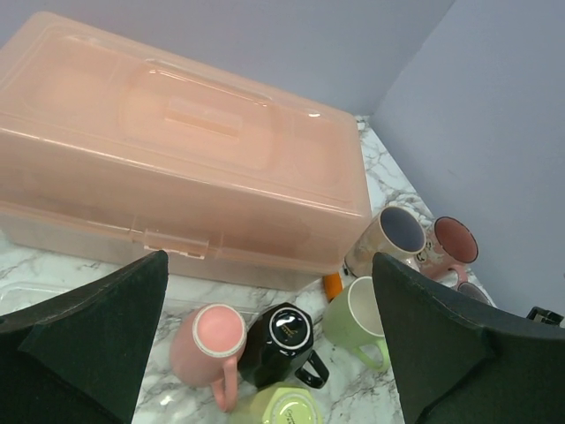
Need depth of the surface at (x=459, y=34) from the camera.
684 mm

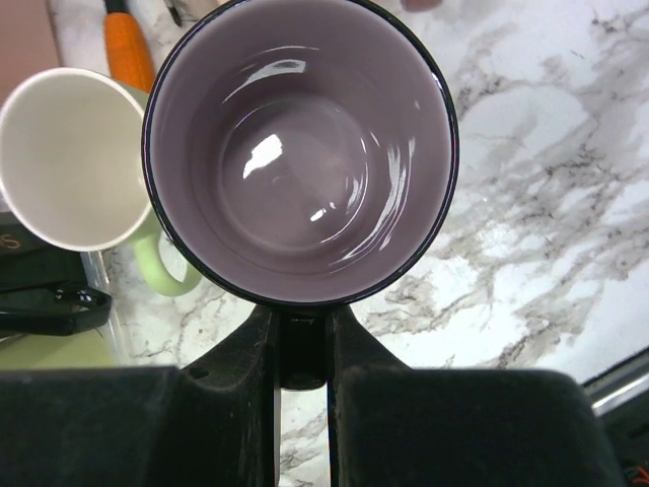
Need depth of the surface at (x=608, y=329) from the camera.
268 mm

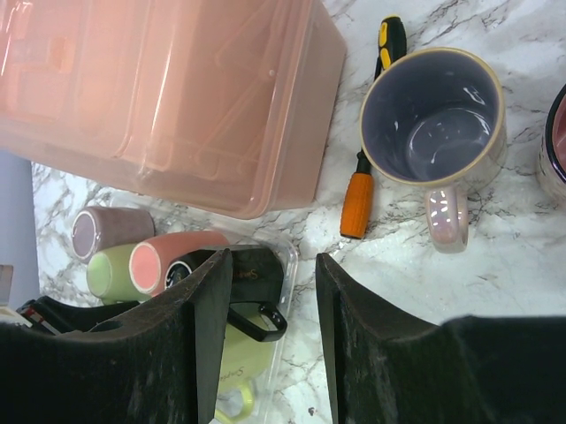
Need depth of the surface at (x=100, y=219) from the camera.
479 mm

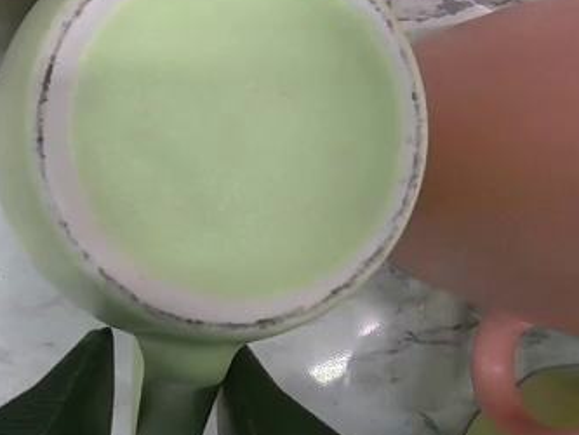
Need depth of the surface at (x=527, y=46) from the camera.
149 mm

